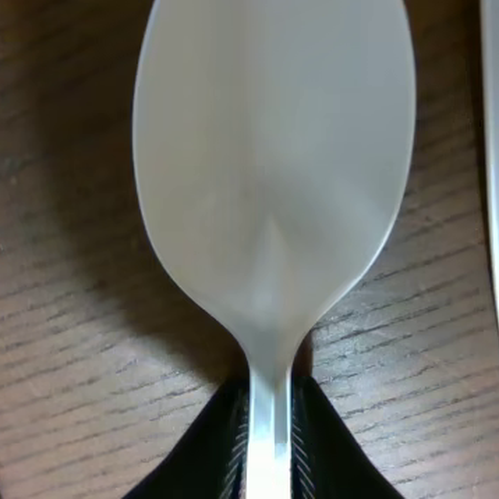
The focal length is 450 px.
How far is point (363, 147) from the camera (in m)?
0.071
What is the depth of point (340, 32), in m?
0.063
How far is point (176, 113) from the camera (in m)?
0.068
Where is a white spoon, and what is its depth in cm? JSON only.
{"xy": [273, 128], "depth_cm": 7.0}
